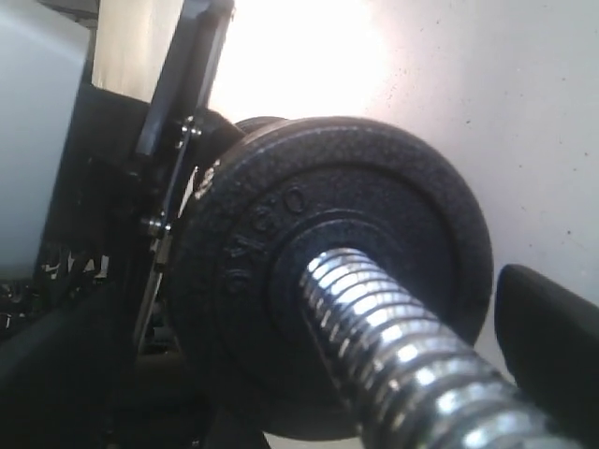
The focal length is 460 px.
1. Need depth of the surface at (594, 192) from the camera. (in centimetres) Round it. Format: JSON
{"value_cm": 15}
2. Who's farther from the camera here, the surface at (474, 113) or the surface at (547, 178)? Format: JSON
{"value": "surface at (474, 113)"}
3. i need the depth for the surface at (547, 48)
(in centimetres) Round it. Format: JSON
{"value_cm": 16}
